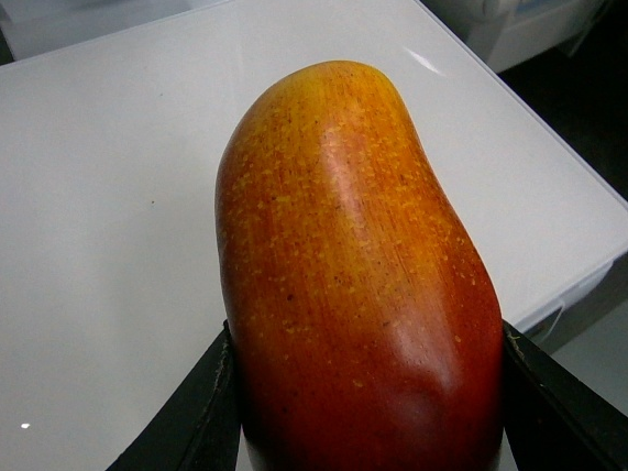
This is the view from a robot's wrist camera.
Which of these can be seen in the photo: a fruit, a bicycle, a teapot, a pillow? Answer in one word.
Fruit
What's the straight distance from the point at (130,185) over to the dark red mango located at (359,282) (mm)? No need to be exact. Say it as you would aloud.
Two hundred twenty millimetres
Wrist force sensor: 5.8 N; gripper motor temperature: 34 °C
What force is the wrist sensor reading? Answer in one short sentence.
The wrist force sensor reads 5.8 N.
i need the depth for the dark red mango located at (359,282)
Give it in mm. No need to be exact. Say it as you would aloud.
Seventy-five millimetres
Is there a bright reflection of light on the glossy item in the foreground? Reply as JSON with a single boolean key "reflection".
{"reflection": true}
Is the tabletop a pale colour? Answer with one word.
Yes
